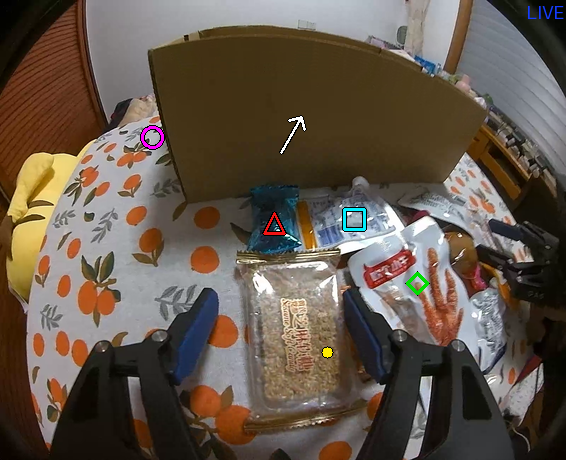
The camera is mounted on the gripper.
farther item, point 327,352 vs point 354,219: Point 354,219.
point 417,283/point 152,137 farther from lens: Point 152,137.
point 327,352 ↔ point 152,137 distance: 287 millimetres.
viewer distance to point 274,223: 139 millimetres.
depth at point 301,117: 121 millimetres.
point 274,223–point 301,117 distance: 70 millimetres.
